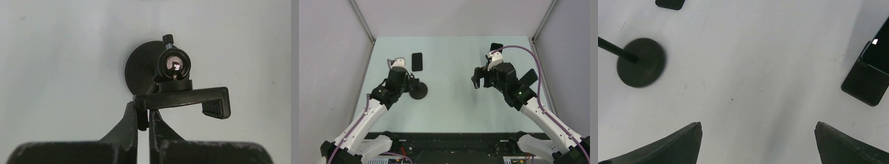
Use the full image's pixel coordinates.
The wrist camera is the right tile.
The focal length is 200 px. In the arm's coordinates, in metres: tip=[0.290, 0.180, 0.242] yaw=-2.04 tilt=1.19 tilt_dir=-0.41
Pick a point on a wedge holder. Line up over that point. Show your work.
Wedge holder: at (865, 84)
Where the gripper would land: (777, 149)
Error right in the picture ≈ 0.163 m
Error up in the picture ≈ 0.112 m
Picture right, in the arm's axes = (cos(yaw), sin(yaw)) = (cos(-2.04), sin(-2.04)) = (-0.452, -0.892)
Picture up, in the arm's axes = (-sin(yaw), cos(yaw)) = (0.892, -0.452)
Move = error right · picture right + error up · picture up = 0.163 · (-0.452, -0.892) + 0.112 · (0.892, -0.452) = (0.026, -0.196) m
New position = tip + move = (0.290, 0.180) + (0.026, -0.196) = (0.316, -0.016) m
Length of the move = √(0.026² + (-0.196)²) = 0.198 m
Lined up before the move (within 0.02 m)? 0.198 ≥ 0.02, so no
